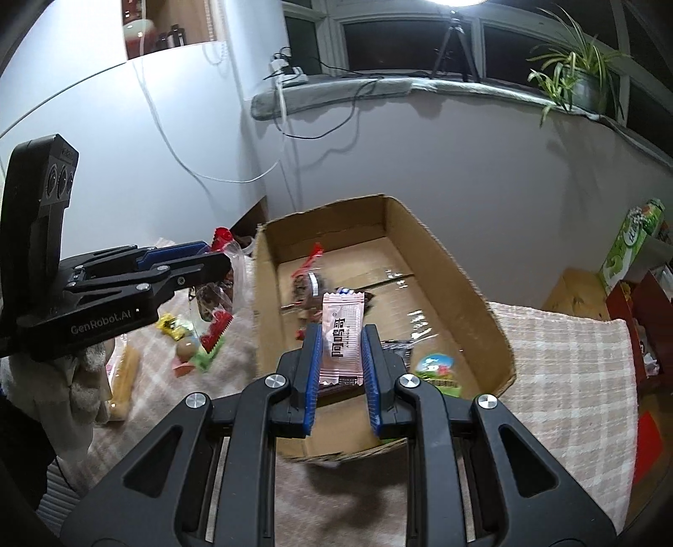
Input: Depth estimate for the point at (186,81), please.
Output: 403 mm
Input: Measure the point at (186,81) to the point at (142,159), straight line.
Output: 215 mm
Input: I need to know: is the point at (478,198) over 300 mm from the camera? (yes/no)
Output: yes
Input: Of the two, the point at (425,401) and the point at (536,327), which one is farther back?
Output: the point at (536,327)
Input: Which object, the point at (263,298) or the point at (141,137), has more distance to the camera?
Output: the point at (141,137)
Input: In the actual world, the point at (478,198) is how far from the point at (536,327)?
Output: 425 mm
